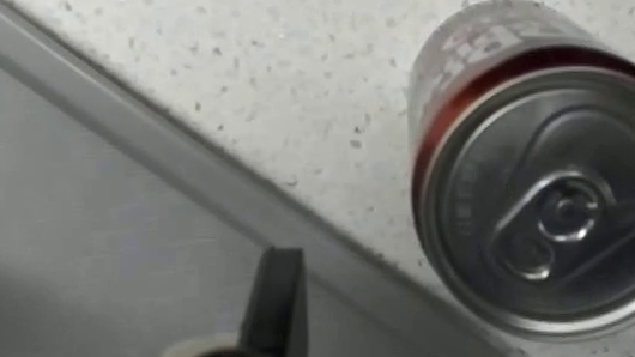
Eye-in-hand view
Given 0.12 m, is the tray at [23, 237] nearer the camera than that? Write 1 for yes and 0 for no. 0
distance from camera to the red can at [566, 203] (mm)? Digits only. 158
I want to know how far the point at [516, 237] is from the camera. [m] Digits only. 0.162
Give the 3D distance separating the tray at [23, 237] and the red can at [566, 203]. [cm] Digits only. 18.5
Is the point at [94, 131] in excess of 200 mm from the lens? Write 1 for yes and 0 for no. 1
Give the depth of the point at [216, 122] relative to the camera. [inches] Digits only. 10.6
